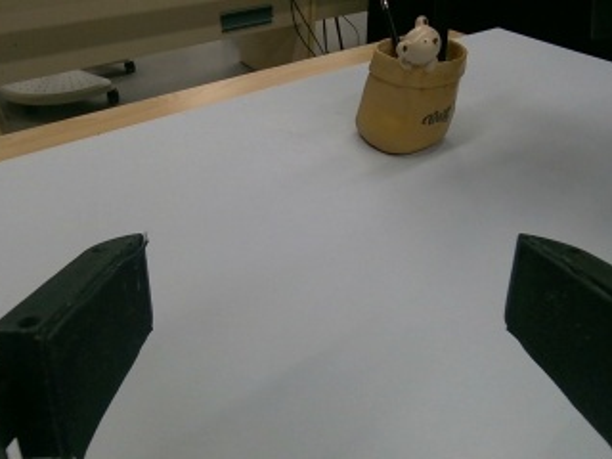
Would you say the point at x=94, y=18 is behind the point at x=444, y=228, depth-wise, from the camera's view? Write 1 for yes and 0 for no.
1
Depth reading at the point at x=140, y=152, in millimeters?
355 mm.
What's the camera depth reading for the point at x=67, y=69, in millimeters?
1244 mm.
